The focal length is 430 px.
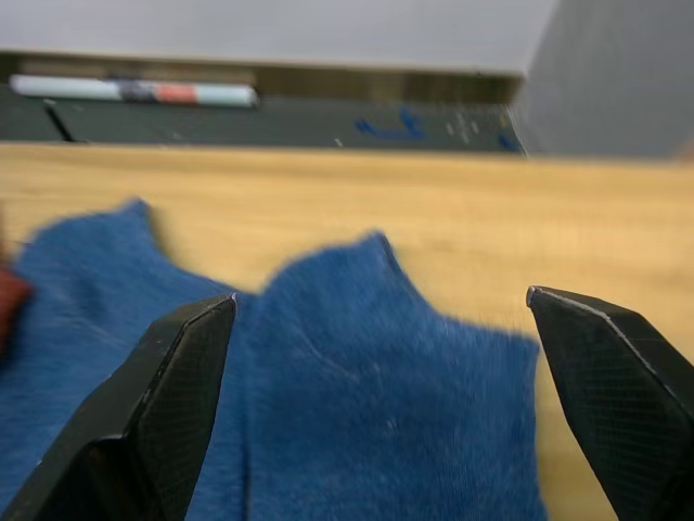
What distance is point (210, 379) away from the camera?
8.8 centimetres

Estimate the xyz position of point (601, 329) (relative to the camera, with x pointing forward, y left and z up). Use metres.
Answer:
(0.077, -0.046, -0.013)

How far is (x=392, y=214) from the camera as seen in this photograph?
0.626 ft

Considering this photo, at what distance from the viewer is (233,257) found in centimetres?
17.9

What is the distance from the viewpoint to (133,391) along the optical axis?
0.06 metres

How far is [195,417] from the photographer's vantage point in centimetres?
7.8

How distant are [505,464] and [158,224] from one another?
0.548 feet

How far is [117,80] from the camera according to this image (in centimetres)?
103.3

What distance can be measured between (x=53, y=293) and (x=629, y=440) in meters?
0.19

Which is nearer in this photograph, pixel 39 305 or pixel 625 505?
pixel 625 505

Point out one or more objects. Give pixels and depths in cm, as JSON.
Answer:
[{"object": "blue sock", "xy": [358, 391], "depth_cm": 15.0}]

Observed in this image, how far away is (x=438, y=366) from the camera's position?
15.6 cm

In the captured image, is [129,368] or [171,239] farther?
[171,239]

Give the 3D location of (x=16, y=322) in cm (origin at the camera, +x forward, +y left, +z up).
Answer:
(16.1, 12.8, -2.5)

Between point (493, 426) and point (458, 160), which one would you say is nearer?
point (493, 426)

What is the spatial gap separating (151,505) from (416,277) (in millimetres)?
130

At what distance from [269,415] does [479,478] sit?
73mm

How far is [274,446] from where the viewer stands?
5.52 inches
